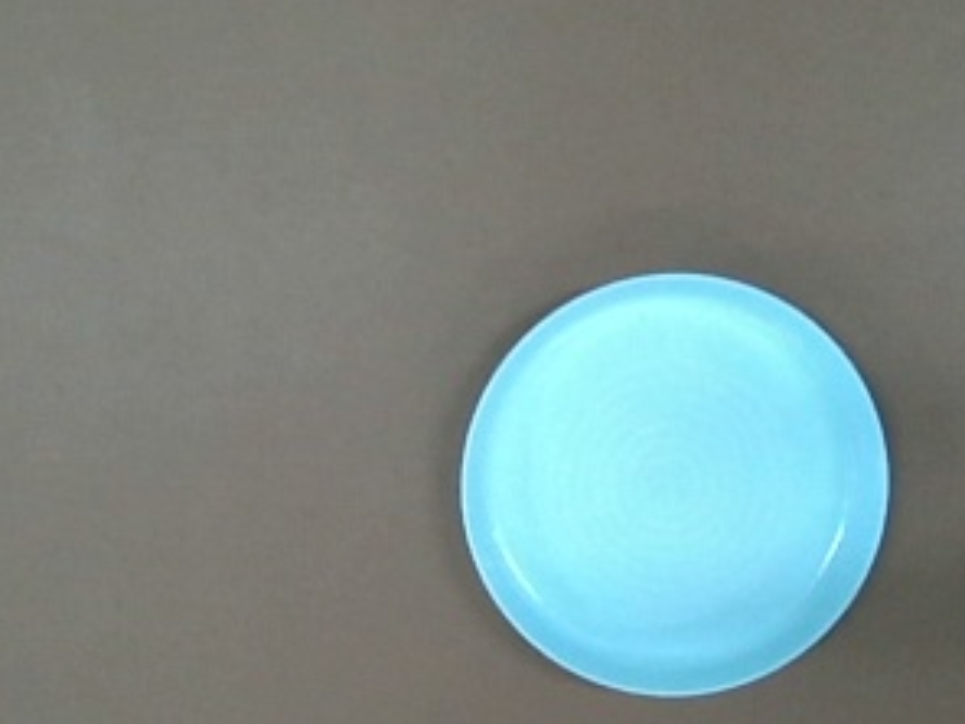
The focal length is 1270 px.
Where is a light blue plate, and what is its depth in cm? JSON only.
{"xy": [676, 464], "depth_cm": 56.3}
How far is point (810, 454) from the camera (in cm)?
56.0
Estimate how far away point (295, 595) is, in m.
0.578
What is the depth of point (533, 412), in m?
0.560
